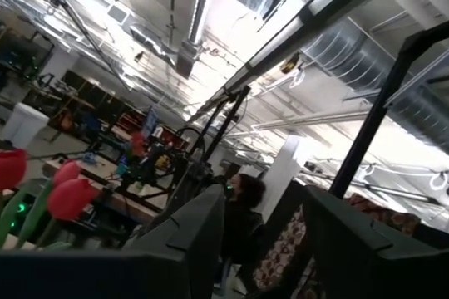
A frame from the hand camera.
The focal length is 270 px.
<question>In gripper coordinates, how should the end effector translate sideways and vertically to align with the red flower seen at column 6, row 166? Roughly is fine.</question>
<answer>Left 0.25 metres and down 0.05 metres.</answer>
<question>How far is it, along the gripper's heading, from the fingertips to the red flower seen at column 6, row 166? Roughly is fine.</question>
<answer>0.15 metres.</answer>
